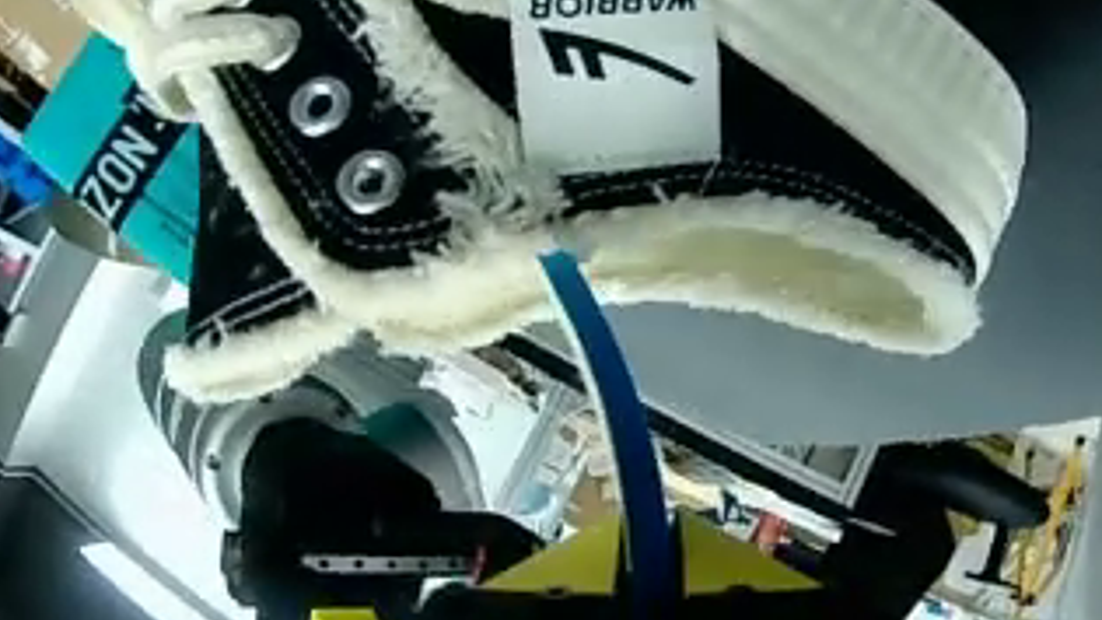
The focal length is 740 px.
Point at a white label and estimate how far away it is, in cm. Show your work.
Pixel: (617, 89)
Opposite edges: (517, 75), (716, 60)
Size in pixels = sqrt((716 - 517)^2 + (75 - 60)^2) = 200 px
Physical size: about 3.3 cm
Depth = focal length * physical size / size in pixels = 740 * 3.3 / 200 = 12.2 cm
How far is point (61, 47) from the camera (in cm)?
73.0
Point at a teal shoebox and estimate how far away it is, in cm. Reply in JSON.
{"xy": [96, 141], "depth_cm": 42.7}
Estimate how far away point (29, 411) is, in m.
2.763
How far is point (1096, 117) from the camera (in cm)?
13.5
